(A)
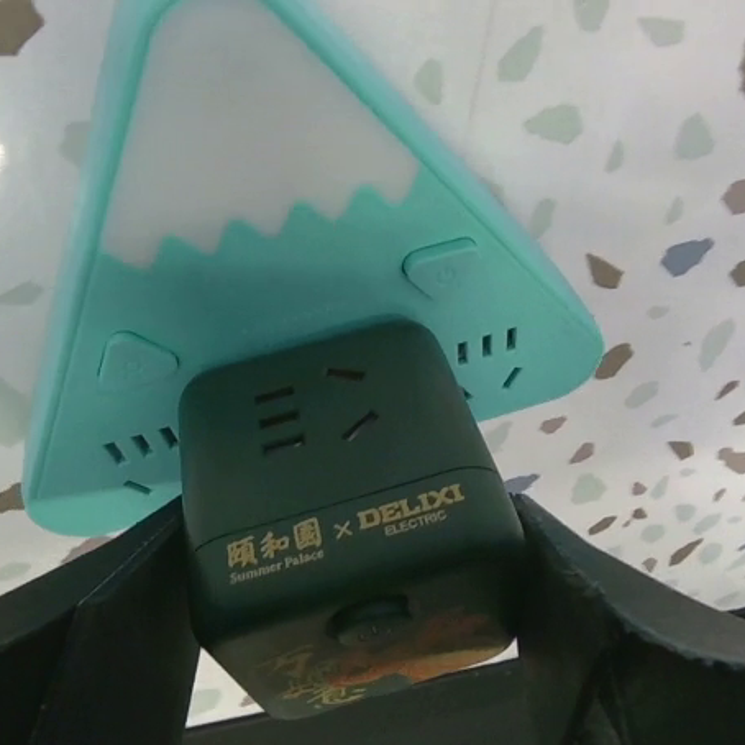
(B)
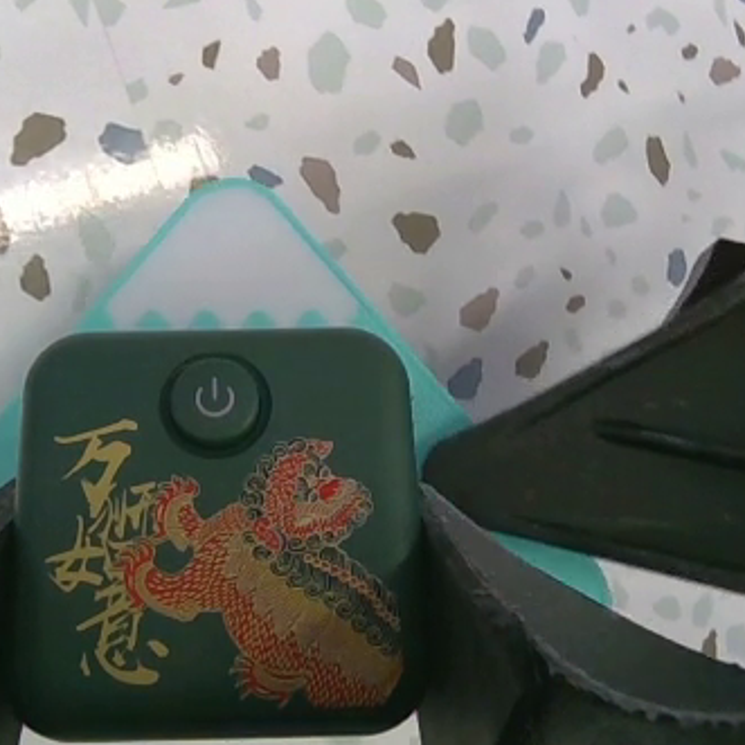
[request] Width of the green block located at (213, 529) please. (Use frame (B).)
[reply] 5.4cm
